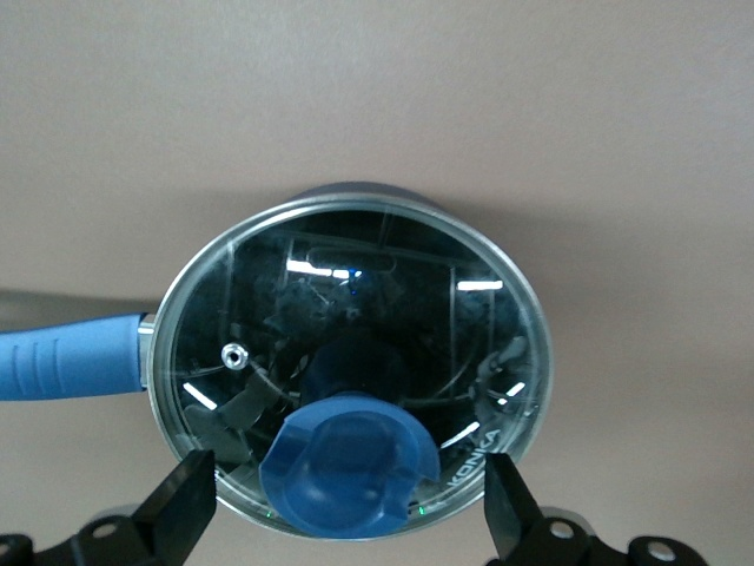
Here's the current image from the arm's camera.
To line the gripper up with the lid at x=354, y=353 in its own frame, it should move 1 millimetre left and 33 millimetres up.
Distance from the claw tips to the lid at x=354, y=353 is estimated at 43 millimetres.
